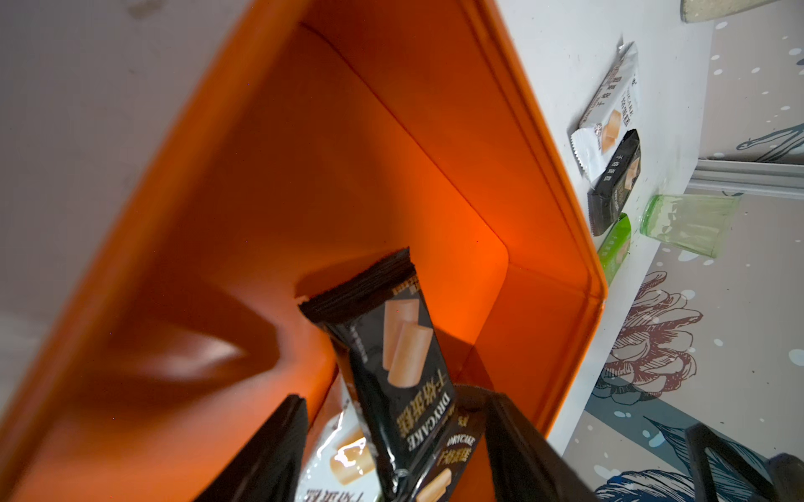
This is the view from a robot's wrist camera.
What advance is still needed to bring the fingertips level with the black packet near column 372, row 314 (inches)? That'd be 0.8 in.
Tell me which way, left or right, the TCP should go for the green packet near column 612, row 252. Right.
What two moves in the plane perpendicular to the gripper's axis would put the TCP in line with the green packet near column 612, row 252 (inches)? You'd move 9.1 in right and 2.1 in down.
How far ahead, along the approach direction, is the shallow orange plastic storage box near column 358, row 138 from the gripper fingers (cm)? I'd say 4.5 cm.
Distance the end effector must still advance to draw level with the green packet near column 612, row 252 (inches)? Approx. 8.1 in.
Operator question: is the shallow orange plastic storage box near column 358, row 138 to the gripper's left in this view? Yes.
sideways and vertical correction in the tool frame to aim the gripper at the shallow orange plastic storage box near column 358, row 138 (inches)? It's 0.6 in left and 2.9 in up.
